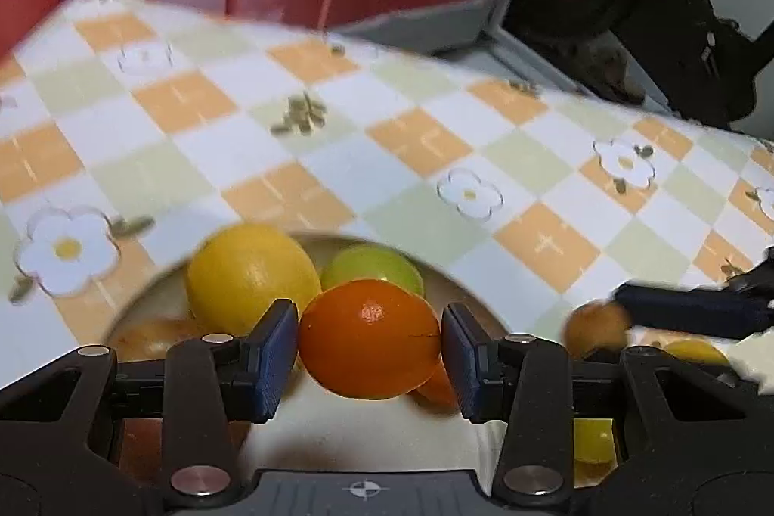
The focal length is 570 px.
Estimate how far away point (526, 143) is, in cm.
40.6
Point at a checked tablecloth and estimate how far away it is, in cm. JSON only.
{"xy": [379, 122], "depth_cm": 38.7}
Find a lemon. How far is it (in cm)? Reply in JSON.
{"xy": [246, 278], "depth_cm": 21.1}
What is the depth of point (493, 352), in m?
0.12
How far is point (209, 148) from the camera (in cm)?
33.4
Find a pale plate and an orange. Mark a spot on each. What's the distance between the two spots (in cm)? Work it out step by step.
Pale plate: pixel (477, 441), depth: about 23.2 cm
Orange: pixel (371, 339), depth: about 14.8 cm
Gap in the image plane: about 8.9 cm
Depth gap = 23.2 - 14.8 = 8.4 cm
Distance = sqrt(gap in the image plane^2 + depth gap^2) = sqrt(8.9^2 + 8.4^2) = 12.2 cm
